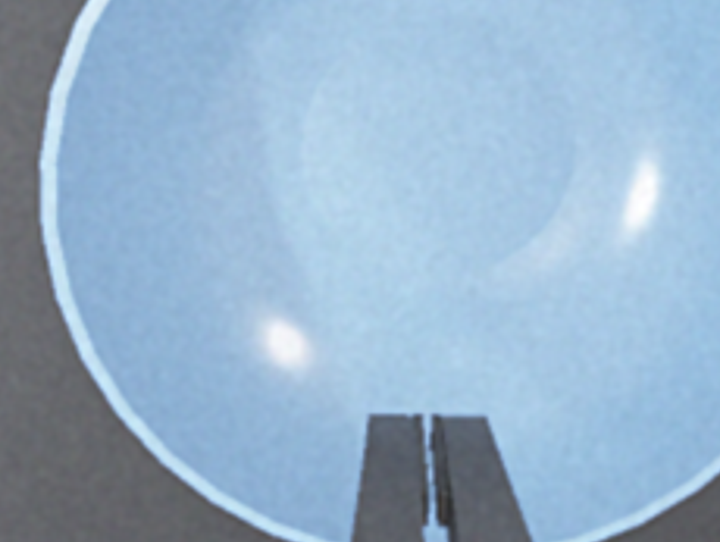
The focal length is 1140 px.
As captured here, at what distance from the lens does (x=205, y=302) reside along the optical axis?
296mm

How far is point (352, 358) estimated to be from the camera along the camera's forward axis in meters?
0.313

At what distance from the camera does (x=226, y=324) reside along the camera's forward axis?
29.9 cm

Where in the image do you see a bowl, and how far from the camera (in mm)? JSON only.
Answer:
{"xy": [458, 158], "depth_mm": 302}

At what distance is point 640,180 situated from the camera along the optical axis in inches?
11.81
